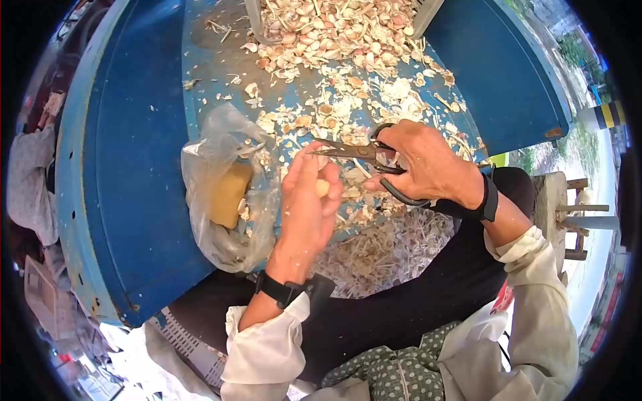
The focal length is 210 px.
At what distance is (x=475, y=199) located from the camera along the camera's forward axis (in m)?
0.197

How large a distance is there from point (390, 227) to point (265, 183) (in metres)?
0.365

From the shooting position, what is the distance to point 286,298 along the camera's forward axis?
0.216m

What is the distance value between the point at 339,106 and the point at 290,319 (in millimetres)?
340

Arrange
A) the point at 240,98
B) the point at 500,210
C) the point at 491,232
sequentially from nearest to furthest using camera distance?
the point at 500,210 < the point at 491,232 < the point at 240,98

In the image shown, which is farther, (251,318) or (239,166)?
(239,166)

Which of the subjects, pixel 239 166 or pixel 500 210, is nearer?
pixel 500 210

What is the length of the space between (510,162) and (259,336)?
4.168 feet

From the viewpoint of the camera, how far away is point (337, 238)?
13.34 inches

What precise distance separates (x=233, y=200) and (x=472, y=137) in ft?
1.646

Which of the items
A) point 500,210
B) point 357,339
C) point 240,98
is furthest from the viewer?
point 240,98

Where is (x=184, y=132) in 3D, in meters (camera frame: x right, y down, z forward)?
(-0.256, -0.127, 0.308)

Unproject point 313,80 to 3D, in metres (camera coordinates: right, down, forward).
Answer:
(-0.014, -0.226, 0.340)

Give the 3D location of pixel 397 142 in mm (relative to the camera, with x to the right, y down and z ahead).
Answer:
(89, -68, 222)

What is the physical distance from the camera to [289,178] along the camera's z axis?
247 mm

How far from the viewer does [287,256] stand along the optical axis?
222mm

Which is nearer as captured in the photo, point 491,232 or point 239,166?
point 491,232

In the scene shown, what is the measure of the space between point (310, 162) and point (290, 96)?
0.183 m

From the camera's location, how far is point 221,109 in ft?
0.737

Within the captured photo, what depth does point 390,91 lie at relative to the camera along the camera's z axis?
34.6 cm

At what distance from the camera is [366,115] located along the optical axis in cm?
34.4

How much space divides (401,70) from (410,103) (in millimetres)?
96

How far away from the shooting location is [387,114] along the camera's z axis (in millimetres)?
343
